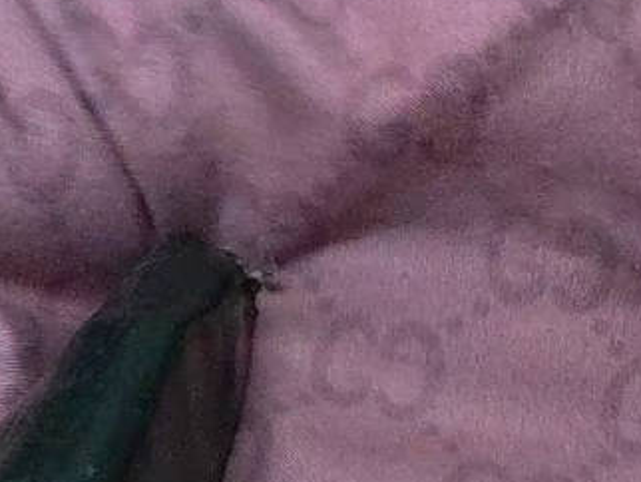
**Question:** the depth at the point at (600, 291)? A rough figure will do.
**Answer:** Approximately 10 cm.

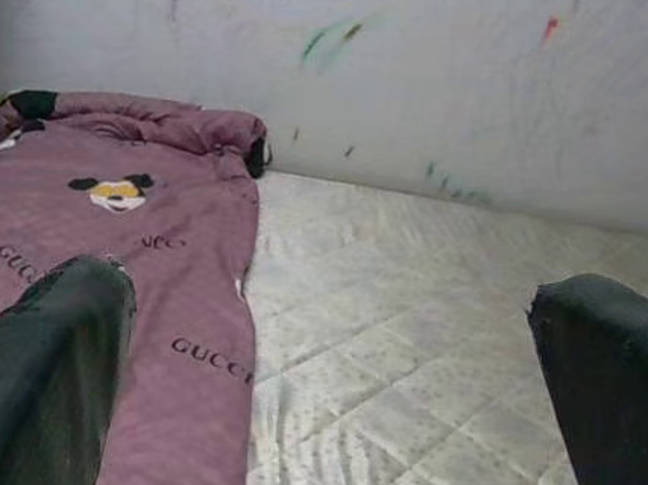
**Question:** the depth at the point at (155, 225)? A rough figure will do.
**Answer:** Approximately 91 cm.

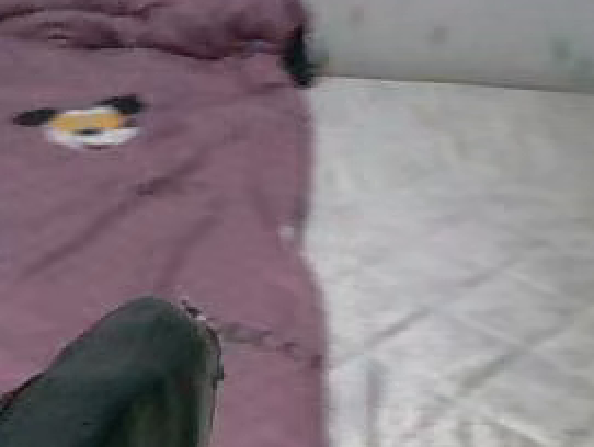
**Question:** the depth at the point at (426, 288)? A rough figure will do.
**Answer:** Approximately 79 cm.

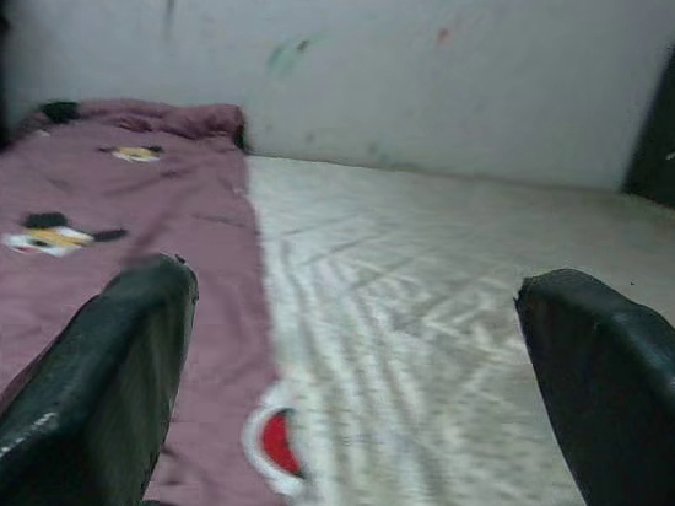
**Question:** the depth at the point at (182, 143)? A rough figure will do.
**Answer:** Approximately 115 cm.

